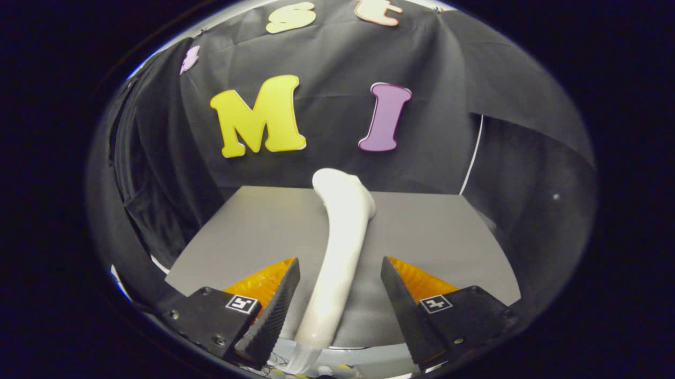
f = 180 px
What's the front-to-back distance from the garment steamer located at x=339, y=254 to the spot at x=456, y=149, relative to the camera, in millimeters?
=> 365 mm
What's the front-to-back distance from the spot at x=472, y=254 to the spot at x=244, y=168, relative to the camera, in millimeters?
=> 415 mm
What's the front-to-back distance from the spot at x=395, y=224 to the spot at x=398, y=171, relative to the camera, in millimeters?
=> 380 mm
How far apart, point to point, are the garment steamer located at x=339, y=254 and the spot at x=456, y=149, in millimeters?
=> 625 mm
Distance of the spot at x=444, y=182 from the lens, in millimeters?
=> 612 mm
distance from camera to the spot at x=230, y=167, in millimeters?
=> 598 mm
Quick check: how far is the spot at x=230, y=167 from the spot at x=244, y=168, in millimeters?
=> 66 mm
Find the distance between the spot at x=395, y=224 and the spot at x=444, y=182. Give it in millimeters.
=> 489 mm
